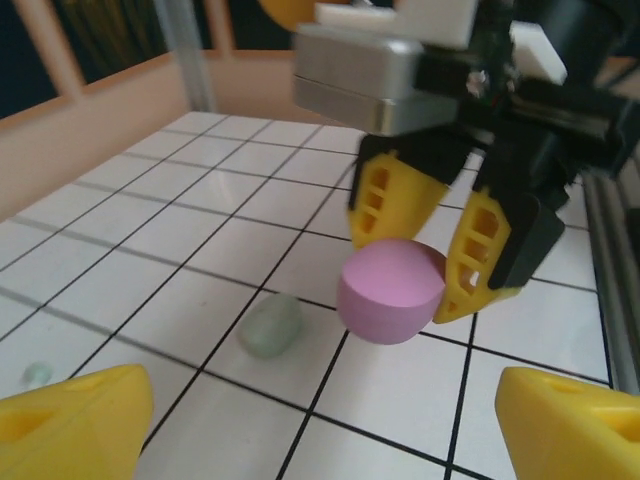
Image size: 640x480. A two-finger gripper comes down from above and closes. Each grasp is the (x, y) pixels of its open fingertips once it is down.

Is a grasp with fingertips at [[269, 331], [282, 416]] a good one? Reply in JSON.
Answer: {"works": false, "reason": "finger_hits_object"}

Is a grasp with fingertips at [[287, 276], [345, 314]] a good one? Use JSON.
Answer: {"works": false, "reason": "misses"}

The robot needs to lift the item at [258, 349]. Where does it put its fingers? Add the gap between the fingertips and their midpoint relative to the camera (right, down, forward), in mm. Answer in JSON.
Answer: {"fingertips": [[242, 313], [308, 348]], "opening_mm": 75, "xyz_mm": [-39, 77, 344]}

